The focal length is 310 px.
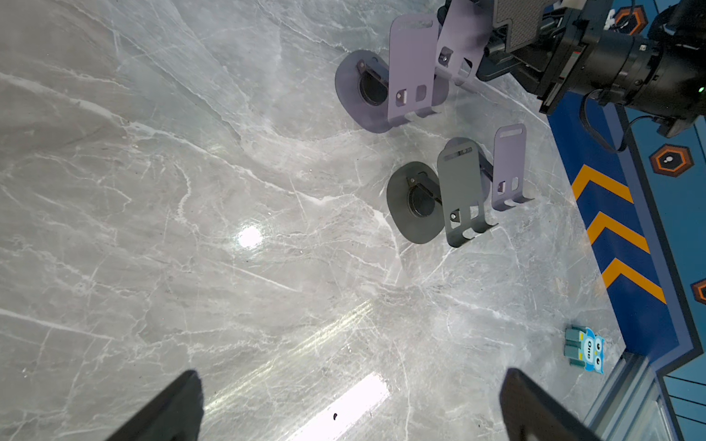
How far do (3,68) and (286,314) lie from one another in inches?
9.42

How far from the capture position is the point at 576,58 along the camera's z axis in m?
0.294

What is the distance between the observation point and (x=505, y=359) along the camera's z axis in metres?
0.377

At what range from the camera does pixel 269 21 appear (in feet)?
0.922

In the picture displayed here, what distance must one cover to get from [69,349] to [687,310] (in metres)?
0.763

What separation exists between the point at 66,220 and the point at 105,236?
0.022 meters

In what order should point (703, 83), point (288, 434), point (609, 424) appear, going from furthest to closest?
point (609, 424) > point (703, 83) > point (288, 434)

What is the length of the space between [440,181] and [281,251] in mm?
150

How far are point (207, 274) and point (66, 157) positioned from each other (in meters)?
0.113

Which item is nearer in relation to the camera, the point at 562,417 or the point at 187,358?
the point at 562,417

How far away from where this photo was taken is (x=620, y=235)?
528 mm

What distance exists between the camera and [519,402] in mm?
94

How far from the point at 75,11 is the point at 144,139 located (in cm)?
9.3

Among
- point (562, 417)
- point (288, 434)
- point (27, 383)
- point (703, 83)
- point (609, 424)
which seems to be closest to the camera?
point (562, 417)

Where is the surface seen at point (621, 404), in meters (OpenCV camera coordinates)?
(0.422, 0.270, 0.492)

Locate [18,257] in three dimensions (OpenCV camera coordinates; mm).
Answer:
(-199, 20, 184)

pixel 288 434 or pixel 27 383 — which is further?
pixel 288 434

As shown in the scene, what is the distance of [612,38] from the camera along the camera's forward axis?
28.6 centimetres

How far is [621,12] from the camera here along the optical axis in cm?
44.1

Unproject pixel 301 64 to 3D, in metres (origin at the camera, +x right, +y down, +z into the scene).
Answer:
(-0.050, -0.140, 0.291)

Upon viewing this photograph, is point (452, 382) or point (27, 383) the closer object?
point (27, 383)

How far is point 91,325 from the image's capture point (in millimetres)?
197

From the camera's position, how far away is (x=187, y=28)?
0.806 feet
